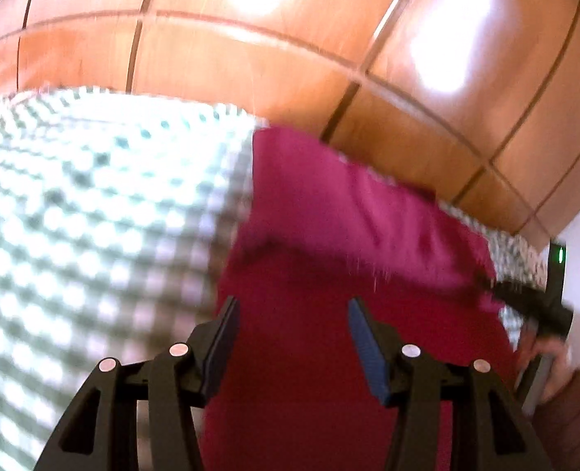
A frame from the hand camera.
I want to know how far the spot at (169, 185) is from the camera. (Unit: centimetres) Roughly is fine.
21 centimetres
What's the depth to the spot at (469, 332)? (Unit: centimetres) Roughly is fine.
22 centimetres
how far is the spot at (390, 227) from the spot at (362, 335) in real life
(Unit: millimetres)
179 millimetres
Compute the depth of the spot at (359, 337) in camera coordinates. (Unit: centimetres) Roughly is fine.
10 centimetres
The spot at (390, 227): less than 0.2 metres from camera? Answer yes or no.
No
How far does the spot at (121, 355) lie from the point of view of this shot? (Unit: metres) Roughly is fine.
0.11 metres
